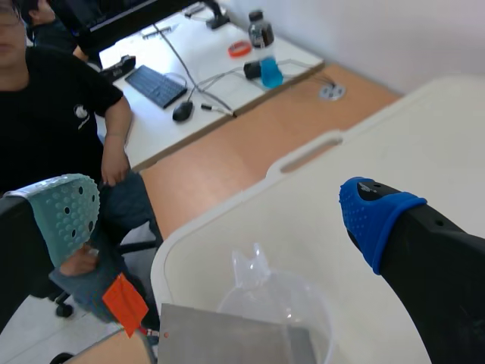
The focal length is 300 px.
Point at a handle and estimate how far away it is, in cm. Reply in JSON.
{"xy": [332, 138], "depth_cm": 44.7}
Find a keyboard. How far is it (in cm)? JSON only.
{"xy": [155, 86], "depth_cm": 115.4}
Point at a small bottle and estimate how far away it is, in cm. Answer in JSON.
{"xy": [261, 36], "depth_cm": 81.9}
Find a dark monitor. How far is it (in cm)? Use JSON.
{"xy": [98, 23], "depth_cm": 107.8}
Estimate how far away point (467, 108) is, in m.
0.398
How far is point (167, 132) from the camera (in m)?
0.949
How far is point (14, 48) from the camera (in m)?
0.647
